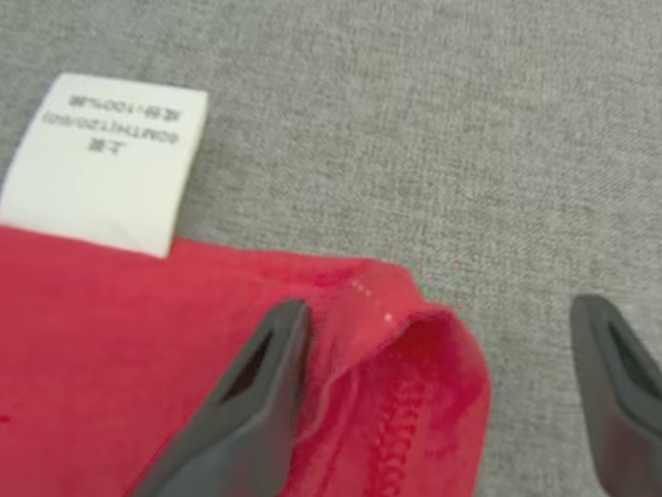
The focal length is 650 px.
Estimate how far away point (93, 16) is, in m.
0.134
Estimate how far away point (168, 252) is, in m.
0.110
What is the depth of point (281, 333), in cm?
9.7
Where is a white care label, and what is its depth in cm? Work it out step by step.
Position in the image: (104, 158)
Endpoints: (21, 142), (188, 175)
Size in pixels = √((188 − 21)² + (175 − 142)²) = 170 px
True size ≈ 2.8 cm
Distance from the camera = focal length × true size ÷ size in pixels = 650 × 2.8 ÷ 170 = 10.7 cm
